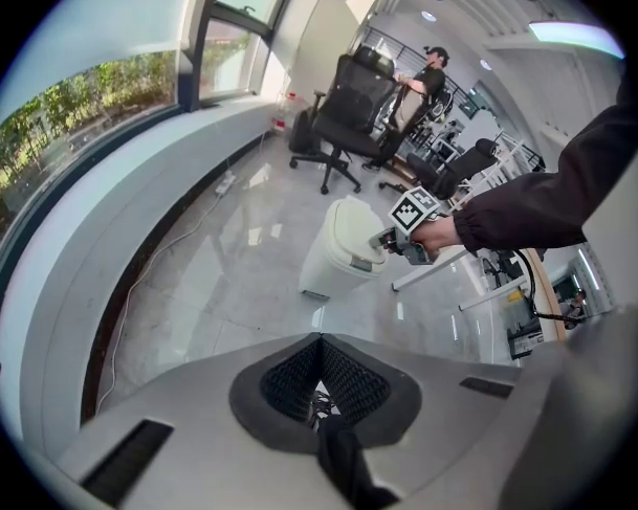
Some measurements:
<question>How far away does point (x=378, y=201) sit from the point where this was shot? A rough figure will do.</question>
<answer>1.46 meters</answer>
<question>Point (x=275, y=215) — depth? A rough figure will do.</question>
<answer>0.91 meters</answer>
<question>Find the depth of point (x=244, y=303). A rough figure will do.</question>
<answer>0.62 meters</answer>
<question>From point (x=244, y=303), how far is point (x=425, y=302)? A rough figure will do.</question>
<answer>1.18 meters</answer>
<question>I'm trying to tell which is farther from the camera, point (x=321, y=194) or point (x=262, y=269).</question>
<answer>Point (x=321, y=194)</answer>
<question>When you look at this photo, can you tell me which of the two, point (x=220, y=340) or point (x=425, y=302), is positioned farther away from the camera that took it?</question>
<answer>Point (x=425, y=302)</answer>
